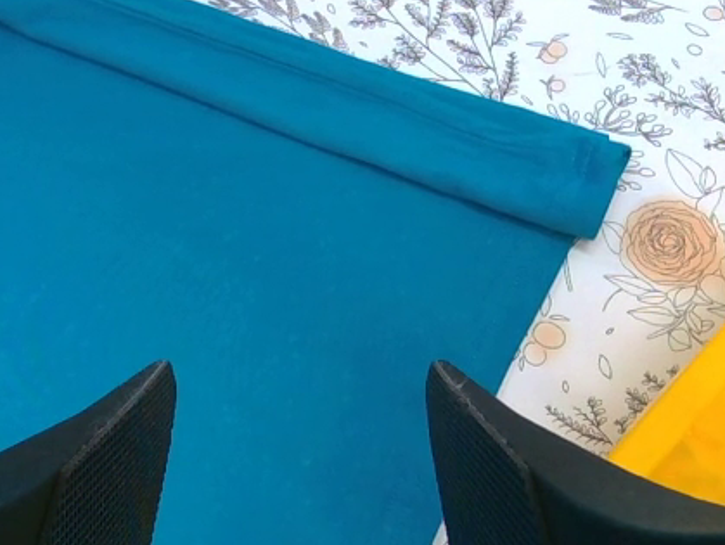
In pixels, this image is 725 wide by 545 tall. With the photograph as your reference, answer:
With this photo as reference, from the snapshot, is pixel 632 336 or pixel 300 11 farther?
pixel 300 11

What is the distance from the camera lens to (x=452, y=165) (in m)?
0.303

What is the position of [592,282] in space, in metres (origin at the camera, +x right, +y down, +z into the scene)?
(0.094, 0.004, 0.289)

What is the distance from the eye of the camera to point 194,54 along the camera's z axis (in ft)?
1.118

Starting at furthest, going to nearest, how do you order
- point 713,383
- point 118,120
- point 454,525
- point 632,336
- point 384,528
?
point 118,120 → point 632,336 → point 384,528 → point 713,383 → point 454,525

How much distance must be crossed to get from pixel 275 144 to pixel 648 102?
0.558 ft

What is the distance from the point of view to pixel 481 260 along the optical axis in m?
0.293

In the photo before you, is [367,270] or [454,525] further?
[367,270]

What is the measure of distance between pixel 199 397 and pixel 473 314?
11.9cm

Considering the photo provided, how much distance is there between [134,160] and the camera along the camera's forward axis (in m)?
0.327

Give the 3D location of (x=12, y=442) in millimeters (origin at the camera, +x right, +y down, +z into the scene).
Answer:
(-151, 73, 280)

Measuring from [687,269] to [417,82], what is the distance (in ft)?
0.468

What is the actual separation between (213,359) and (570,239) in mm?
159

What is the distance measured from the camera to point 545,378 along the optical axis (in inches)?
10.86

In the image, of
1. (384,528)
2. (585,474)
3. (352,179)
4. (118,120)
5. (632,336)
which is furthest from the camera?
(118,120)

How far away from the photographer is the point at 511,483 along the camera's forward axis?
90mm

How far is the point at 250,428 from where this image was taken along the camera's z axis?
0.902ft

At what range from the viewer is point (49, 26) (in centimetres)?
35.5

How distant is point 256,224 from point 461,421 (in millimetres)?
206

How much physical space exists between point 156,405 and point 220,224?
19.1cm

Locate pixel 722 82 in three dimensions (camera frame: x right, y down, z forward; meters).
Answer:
(0.160, -0.085, 0.318)

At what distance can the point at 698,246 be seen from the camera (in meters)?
0.291

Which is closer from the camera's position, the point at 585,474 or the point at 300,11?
the point at 585,474
